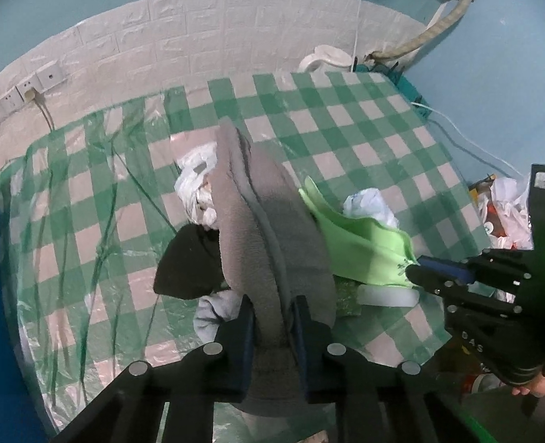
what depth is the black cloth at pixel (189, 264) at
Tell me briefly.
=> 0.161 m, roughly.
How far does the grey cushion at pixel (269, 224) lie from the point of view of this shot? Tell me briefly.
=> Approximately 0.140 m.
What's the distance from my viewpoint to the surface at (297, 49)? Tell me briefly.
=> Its depth is about 0.696 m.
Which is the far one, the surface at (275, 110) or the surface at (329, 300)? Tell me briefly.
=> The surface at (275, 110) is further away.
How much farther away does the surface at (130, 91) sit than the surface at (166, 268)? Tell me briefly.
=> by 0.437 m
